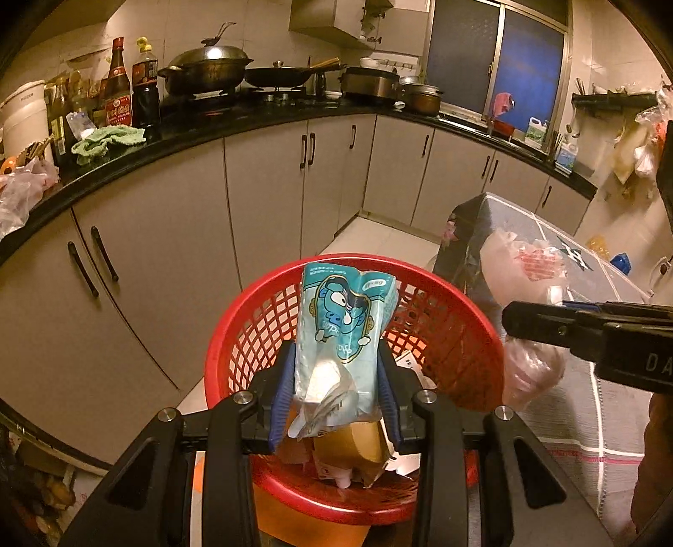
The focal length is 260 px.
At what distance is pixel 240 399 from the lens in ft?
0.239

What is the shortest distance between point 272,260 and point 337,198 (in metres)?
0.558

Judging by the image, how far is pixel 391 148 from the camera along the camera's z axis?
1432mm

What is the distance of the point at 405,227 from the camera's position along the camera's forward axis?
1.703 meters

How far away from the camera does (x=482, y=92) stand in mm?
1378

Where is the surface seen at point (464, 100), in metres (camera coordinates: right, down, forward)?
(0.978, -1.328, 1.484)

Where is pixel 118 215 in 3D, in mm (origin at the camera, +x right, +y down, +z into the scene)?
(-413, -114, 357)

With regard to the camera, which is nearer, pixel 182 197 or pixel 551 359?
pixel 551 359

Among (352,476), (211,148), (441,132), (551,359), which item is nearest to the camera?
(551,359)

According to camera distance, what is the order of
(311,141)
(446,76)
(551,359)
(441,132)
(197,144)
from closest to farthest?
(551,359) → (197,144) → (311,141) → (441,132) → (446,76)

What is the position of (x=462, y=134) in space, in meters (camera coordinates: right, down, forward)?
(0.710, -0.789, 1.190)

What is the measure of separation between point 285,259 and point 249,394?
103.1 cm

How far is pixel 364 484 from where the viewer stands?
0.173m

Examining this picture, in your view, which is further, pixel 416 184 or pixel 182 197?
pixel 416 184

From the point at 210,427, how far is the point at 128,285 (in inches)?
21.72

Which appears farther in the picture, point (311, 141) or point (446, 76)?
point (446, 76)

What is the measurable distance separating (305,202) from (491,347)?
0.979m

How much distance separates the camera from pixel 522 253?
0.115m

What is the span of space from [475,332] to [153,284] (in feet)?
2.040

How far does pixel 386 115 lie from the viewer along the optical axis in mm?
1321

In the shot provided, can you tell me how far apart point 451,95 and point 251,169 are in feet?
5.791

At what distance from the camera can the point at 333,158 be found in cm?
110.8

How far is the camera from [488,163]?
1201 mm
